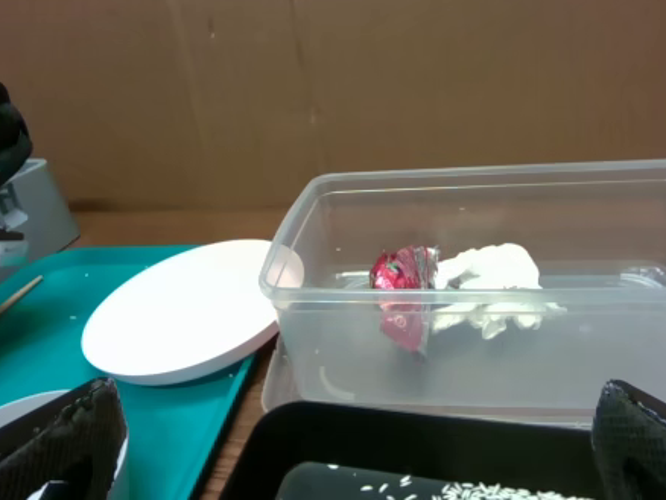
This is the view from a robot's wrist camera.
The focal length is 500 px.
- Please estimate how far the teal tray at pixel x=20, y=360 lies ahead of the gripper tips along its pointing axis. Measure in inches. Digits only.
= 9.8
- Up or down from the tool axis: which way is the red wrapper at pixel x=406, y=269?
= down
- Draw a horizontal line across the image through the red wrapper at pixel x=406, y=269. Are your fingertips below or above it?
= below
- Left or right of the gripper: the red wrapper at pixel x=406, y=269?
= right
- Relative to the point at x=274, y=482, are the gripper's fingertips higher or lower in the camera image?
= higher
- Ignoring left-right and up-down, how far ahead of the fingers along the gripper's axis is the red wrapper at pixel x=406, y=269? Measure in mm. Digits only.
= 282
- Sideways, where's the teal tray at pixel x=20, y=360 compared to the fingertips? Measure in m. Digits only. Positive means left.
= 0.282
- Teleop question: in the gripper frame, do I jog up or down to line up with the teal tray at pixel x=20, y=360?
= down
